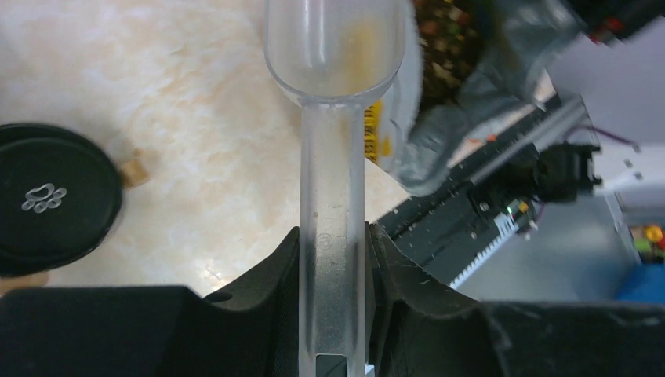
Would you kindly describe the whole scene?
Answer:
A dark gripper holds a transparent scoop over a light, mottled surface. A round black dish with a pale paw print sits to the left, and an open bag holding small brown pieces is near the top. On the right, blurred dark equipment and cables can be seen beyond the edge of the surface.
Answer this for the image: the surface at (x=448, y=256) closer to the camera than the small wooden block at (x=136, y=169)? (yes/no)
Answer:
no
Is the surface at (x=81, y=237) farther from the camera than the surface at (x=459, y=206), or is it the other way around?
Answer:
the surface at (x=459, y=206)
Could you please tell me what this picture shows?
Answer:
It shows a clear plastic scoop held by a dark gripper above a pale surface, with a black dish on the left and an open bag of brown pieces near the top.
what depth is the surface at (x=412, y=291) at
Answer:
8.4 centimeters
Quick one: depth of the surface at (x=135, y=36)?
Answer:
37.4 centimeters
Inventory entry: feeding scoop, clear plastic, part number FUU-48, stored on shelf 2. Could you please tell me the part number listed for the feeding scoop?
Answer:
The part number listed is FUU-48.
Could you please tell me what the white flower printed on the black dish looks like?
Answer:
It's a paw print, not a flower.
